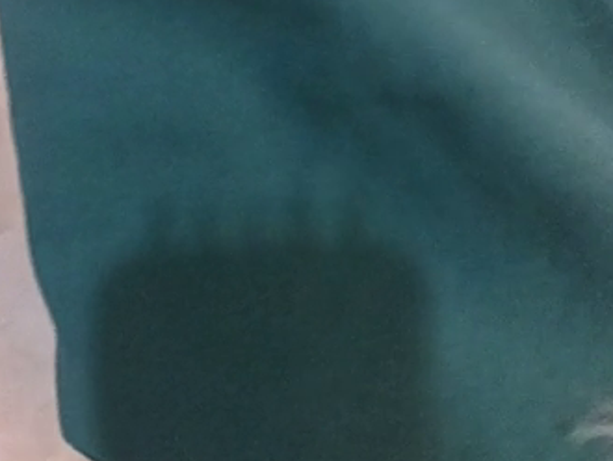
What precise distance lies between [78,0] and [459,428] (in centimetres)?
10.0

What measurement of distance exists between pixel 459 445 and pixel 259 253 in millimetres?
46

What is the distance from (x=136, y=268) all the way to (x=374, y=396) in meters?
0.045

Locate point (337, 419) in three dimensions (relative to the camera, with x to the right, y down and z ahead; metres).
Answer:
(0.005, 0.030, 0.099)

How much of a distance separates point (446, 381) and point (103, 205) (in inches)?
2.55

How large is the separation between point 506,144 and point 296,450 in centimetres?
6.1

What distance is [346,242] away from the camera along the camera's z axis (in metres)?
0.103

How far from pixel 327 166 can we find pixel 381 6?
0.029 meters

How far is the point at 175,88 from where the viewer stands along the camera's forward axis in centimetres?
10.4

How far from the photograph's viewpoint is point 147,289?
0.103 m

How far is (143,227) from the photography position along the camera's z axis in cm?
10.3

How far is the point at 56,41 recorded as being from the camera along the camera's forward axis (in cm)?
10.6

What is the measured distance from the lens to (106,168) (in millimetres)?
104

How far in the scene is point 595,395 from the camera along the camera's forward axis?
0.334 ft

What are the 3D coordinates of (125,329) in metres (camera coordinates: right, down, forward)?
(-0.030, 0.017, 0.102)

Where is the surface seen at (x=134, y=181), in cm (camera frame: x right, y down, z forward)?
(-2.9, -0.8, 10.4)

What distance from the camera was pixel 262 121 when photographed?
104mm

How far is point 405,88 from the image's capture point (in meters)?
0.102
